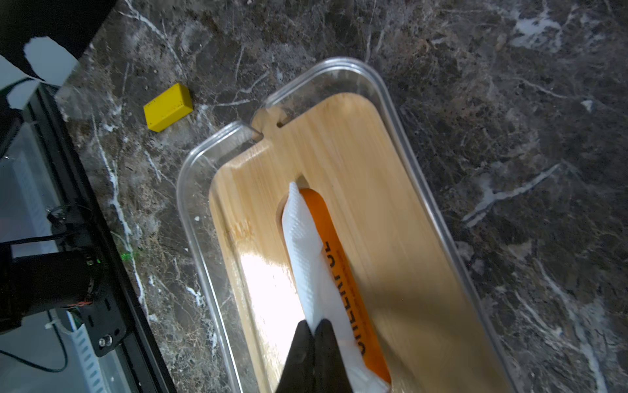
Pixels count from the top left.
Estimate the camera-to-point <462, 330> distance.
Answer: Roughly 9.2 centimeters
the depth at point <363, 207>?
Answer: Roughly 10.8 centimeters
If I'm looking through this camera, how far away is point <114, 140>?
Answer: Roughly 30.2 centimeters
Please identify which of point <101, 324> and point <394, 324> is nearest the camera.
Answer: Point <394, 324>
